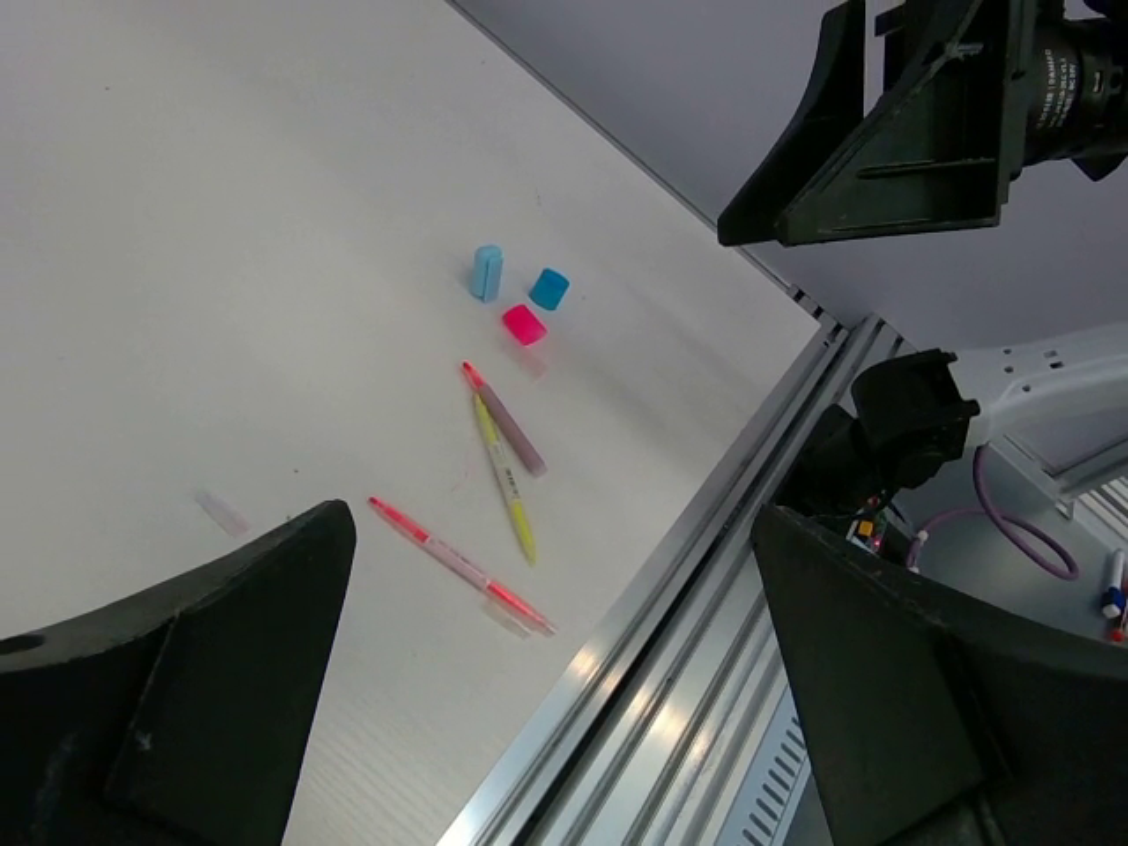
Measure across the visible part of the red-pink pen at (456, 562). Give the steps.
True size ~ 14.4 cm
Endpoints: (369, 499), (552, 631)
Size in the image = sqrt((552 - 369)**2 + (631 - 499)**2) = 226 px
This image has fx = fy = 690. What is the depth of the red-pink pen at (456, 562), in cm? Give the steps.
Depth = focal length * true size / size in the image = 690 * 14.4 / 226 = 44.0 cm
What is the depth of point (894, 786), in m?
0.089
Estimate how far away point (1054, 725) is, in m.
0.061
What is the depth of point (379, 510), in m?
0.436
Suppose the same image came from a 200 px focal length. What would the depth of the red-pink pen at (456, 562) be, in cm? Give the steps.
Depth = focal length * true size / size in the image = 200 * 14.4 / 226 = 12.7 cm
